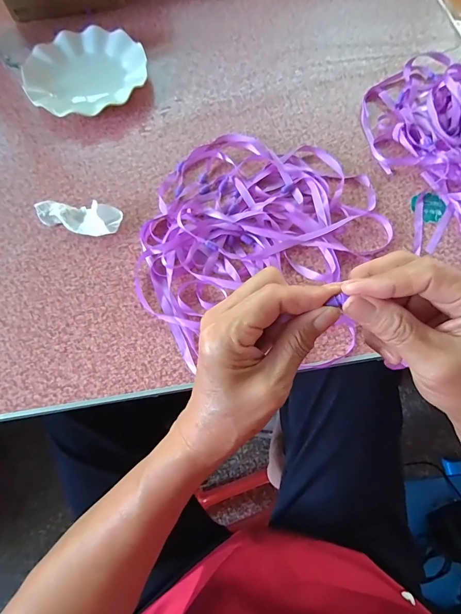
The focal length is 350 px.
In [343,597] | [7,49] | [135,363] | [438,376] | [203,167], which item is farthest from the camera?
[7,49]

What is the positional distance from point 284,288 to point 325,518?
14.54 inches

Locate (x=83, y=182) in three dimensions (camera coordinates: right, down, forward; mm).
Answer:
(-201, -170, 474)

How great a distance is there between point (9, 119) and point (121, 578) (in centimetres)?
59.7

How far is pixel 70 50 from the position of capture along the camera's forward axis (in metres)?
0.55

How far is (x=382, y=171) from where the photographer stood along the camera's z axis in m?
0.47

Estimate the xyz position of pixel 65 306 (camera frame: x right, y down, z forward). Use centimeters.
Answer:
(-19.5, -0.1, 40.9)

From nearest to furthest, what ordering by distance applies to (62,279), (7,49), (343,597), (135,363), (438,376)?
(438,376) < (343,597) < (135,363) < (62,279) < (7,49)

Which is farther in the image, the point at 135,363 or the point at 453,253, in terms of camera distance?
the point at 453,253

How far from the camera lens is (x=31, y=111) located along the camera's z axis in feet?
1.70

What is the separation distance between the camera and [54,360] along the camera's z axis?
15.21 inches

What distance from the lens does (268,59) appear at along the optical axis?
1.814ft

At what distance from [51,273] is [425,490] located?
0.71 m

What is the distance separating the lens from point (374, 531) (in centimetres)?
42.7

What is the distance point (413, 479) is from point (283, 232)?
53.0 cm

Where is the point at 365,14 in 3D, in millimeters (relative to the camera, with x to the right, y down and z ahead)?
(230, -499, 593)

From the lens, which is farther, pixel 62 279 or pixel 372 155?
pixel 372 155

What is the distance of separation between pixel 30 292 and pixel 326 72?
0.53 metres

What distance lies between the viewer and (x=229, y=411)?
0.696 ft

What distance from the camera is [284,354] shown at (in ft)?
0.69

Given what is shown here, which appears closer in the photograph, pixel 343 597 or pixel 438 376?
pixel 438 376

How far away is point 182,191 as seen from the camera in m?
0.45

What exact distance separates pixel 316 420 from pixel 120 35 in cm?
64.6
